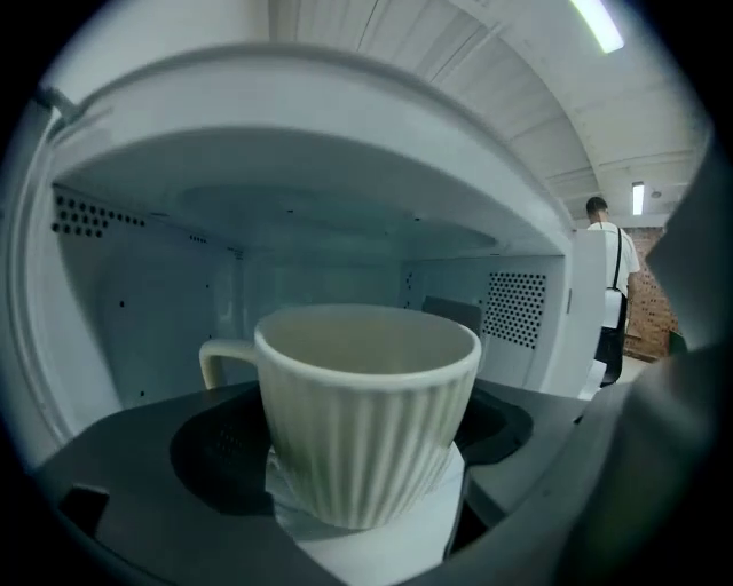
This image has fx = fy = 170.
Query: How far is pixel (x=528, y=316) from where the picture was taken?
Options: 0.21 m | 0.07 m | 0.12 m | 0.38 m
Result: 0.21 m
